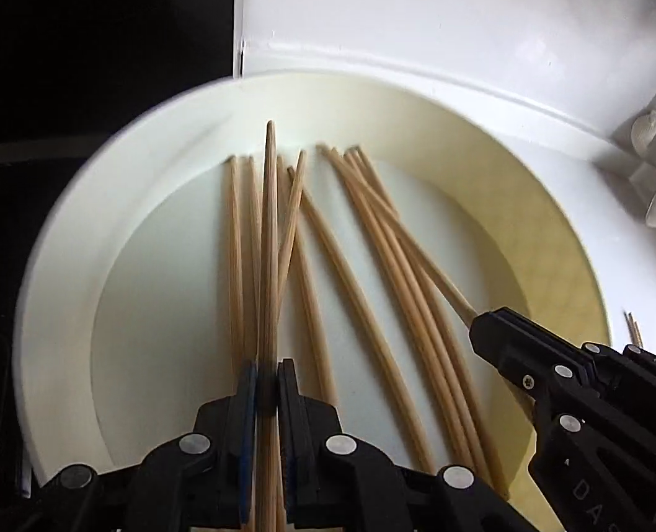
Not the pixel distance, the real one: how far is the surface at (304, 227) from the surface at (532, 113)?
~29.5 centimetres.
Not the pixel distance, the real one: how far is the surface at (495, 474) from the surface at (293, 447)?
~15.5 centimetres.
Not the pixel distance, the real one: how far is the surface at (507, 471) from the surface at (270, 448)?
~15.2 centimetres.
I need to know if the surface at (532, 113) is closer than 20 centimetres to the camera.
No.
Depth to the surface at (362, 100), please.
~21.9 centimetres.
